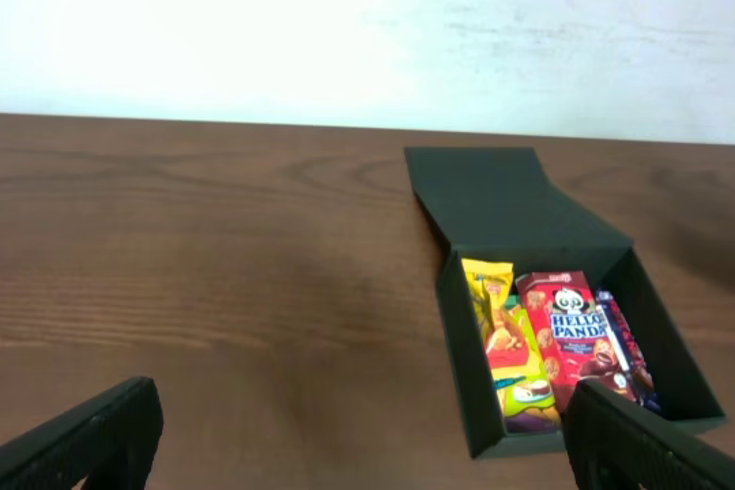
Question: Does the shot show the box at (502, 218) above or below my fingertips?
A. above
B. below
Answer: A

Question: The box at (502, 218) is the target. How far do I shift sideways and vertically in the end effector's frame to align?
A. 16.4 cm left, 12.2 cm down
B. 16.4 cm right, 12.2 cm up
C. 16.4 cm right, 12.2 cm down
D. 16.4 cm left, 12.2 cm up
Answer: C

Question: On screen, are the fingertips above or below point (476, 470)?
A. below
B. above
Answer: B

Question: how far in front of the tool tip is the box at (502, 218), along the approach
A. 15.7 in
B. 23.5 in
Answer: A

